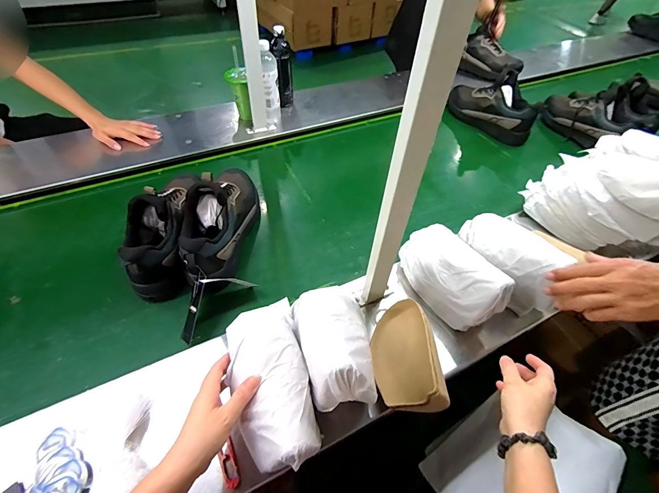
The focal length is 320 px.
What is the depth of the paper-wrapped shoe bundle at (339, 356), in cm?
45.2
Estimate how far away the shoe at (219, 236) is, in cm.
68.0
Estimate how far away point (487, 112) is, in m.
0.999
